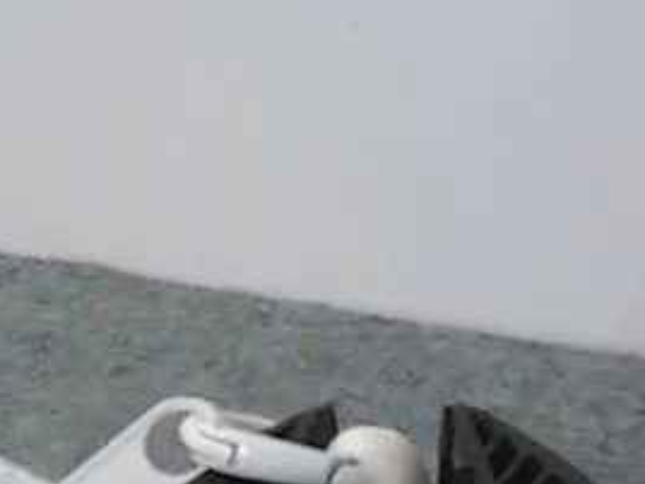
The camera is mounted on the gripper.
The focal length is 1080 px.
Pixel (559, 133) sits 35.0 cm from the camera.
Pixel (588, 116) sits 34.3 cm from the camera.
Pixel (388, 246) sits 40.1 cm from the camera.
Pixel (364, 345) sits 40.9 cm from the camera.
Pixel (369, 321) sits 41.8 cm from the camera.
